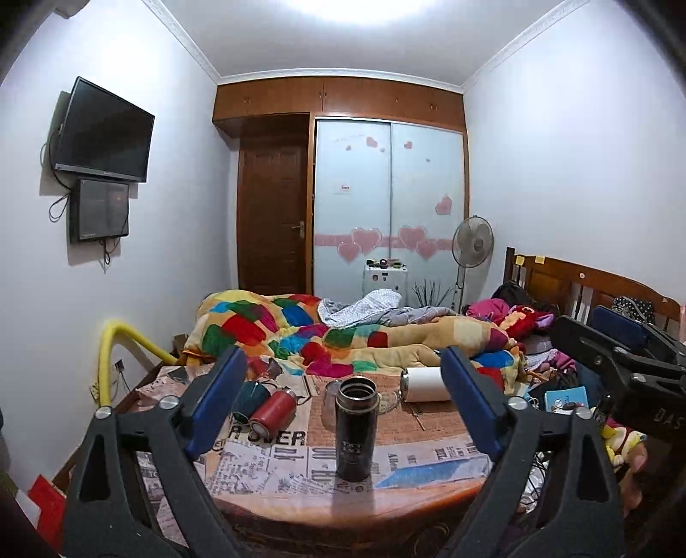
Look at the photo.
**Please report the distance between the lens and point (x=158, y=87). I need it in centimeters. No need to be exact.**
109 centimeters, roughly.

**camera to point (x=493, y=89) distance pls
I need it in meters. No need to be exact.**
Around 1.55 meters.

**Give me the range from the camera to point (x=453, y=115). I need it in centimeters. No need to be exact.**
I'd estimate 217 centimeters.

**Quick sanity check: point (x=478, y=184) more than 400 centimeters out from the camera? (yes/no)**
No.

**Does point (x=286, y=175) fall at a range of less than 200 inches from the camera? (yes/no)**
Yes.

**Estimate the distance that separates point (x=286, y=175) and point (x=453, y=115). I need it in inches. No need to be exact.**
Roughly 77 inches.

